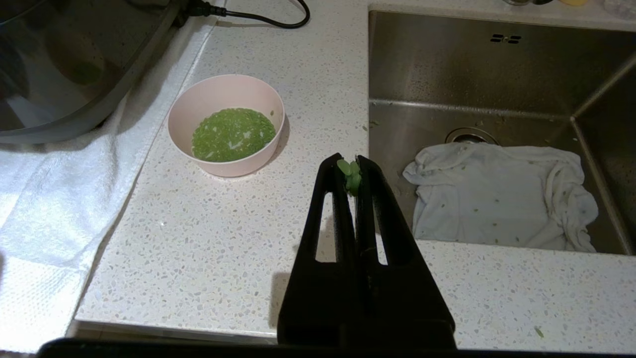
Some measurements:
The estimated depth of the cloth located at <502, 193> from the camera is 21 inches.
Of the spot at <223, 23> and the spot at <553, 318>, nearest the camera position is the spot at <553, 318>.
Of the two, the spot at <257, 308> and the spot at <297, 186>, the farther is the spot at <297, 186>.
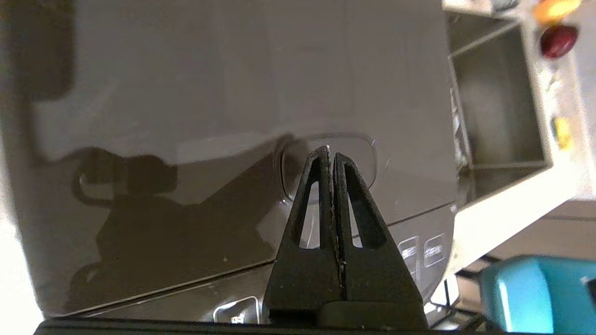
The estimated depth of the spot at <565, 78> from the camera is 33 inches.
